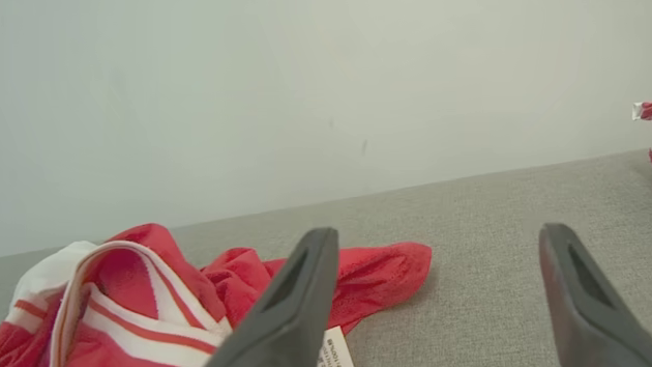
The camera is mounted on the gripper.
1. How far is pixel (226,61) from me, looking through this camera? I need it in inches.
That's 25.9in.
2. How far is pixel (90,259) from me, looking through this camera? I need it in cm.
Somewhere near 25.0cm.
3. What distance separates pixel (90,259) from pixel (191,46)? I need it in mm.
Estimated: 458mm.
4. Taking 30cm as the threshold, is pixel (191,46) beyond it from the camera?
yep
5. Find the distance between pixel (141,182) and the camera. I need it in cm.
It's about 74.6cm away.
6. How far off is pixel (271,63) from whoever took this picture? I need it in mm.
Estimated at 646mm.
